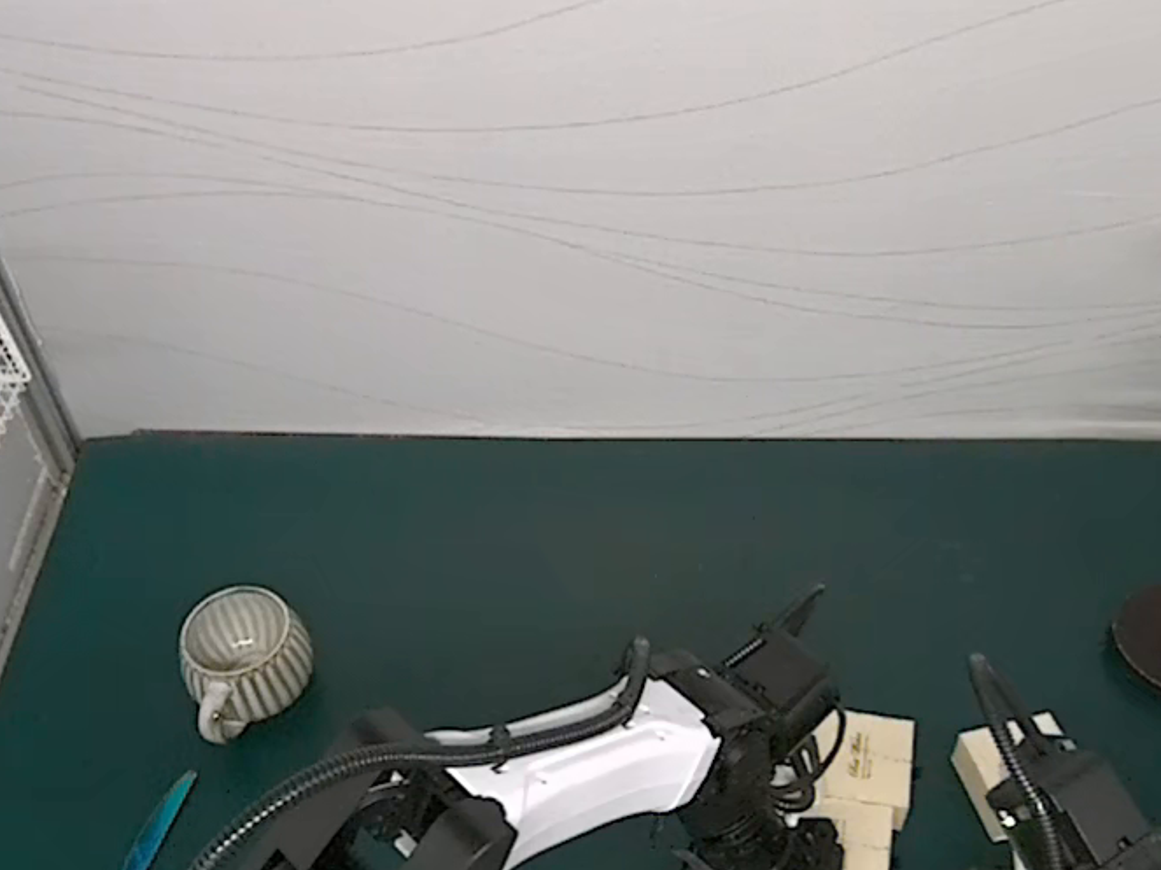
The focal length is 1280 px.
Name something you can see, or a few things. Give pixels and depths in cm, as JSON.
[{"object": "grey ribbed ceramic mug", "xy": [246, 645], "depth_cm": 107.4}]
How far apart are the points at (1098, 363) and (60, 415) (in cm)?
98.6
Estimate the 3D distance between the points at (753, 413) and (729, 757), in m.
0.593
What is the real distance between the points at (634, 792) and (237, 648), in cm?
54.3
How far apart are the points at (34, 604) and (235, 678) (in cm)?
26.7
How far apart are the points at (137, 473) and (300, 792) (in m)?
0.861
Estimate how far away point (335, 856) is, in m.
0.552
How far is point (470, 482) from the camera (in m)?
1.248
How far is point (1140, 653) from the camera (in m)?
1.067
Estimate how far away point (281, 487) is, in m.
1.222
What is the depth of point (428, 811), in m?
0.580
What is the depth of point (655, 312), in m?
1.164
